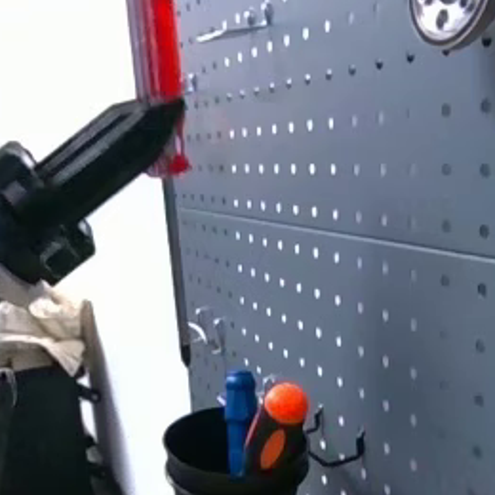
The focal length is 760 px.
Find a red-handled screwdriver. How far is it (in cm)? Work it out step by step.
Position in the image: (277, 433)
Opposite edges: (251, 427), (304, 430)
Apparent size = √((304 - 251)² + (430 - 427)²) = 53 px
Physical size ≈ 2.6 cm
Distance from the camera = focal length · physical size / apparent size = 760 · 2.6 / 53 = 37.3 cm
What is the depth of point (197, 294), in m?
0.658
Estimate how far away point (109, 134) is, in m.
0.312
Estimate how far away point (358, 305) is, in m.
0.400
